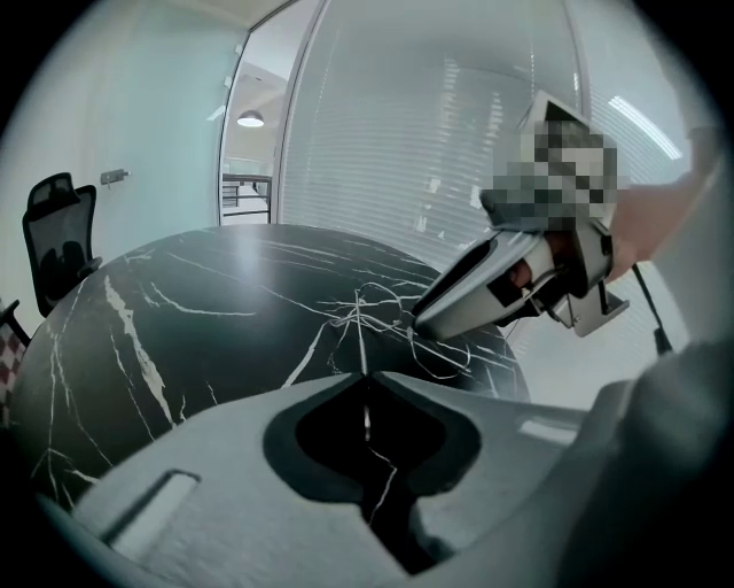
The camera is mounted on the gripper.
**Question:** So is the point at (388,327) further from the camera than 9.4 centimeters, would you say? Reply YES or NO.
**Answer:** YES

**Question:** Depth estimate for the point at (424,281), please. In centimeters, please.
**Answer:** 34.2 centimeters from the camera.

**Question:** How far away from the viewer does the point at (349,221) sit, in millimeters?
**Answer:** Looks like 638 millimeters.

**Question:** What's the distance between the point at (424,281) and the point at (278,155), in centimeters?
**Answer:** About 89.1 centimeters apart.

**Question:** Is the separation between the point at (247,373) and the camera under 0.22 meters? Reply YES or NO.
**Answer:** YES

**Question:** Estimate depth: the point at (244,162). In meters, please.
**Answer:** Its depth is about 2.173 meters.

